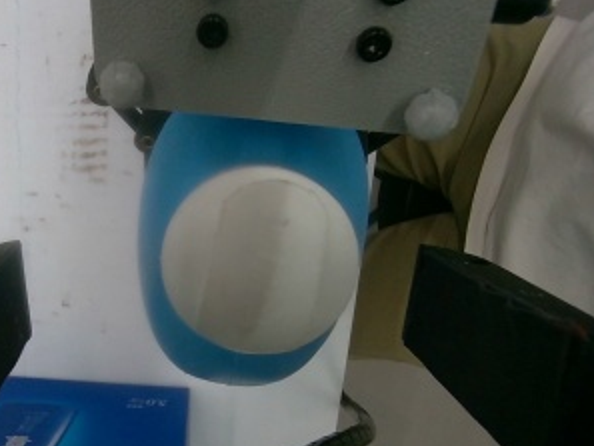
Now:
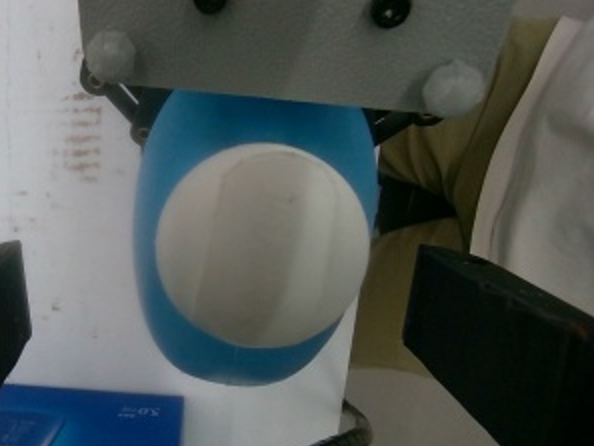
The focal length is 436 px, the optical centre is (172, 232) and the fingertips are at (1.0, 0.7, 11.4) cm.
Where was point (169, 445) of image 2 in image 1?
[176, 434]
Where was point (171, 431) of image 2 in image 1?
[177, 421]
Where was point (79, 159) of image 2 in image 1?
[86, 160]
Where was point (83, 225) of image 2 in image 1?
[91, 224]
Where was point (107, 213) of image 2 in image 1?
[114, 212]
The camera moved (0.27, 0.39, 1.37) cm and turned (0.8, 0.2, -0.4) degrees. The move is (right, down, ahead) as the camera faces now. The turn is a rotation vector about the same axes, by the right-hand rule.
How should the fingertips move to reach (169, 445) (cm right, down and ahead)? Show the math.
Same point in image 1: (176, 434)
Lens distortion: small
Corrected for the turn = (176, 434) rotated by (-0.8, -0.2, 0.4) degrees = (173, 441)
Parallax in x = 173 − 169 = 4 px, too small to triangulate
Depth by eye ≈ 32.3 cm
Right of the camera = (x − centre x) × depth ÷ focal length = (169 − 172) × 32.3 ÷ 436 = -0.2 cm
Down from the camera = (y − centre y) × depth ÷ focal length = (445 − 232) × 32.3 ÷ 436 = 15.8 cm
From the fingertips = (right, down, depth) − fingertips = (-0.2, 15.8, 32.3) − (1.0, 0.7, 11.4) = (-1.2, 15.1, 20.9) cm
If I closed now, would that point be between the fingertips? no
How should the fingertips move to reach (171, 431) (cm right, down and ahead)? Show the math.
Same point in image 1: (177, 421)
Lens distortion: small
Corrected for the turn = (177, 421) rotated by (-0.8, -0.2, 0.4) degrees = (174, 428)
Parallax in x = 174 − 171 = 3 px, too small to triangulate
Depth by eye ≈ 33.9 cm
Right of the camera = (x − centre x) × depth ÷ focal length = (171 − 172) × 33.9 ÷ 436 = -0.1 cm
Down from the camera = (y − centre y) × depth ÷ focal length = (431 − 232) × 33.9 ÷ 436 = 15.5 cm
From the fingertips = (right, down, depth) − fingertips = (-0.1, 15.5, 33.9) − (1.0, 0.7, 11.4) = (-1.1, 14.8, 22.5) cm
If I closed now, would that point be between the fingertips? no
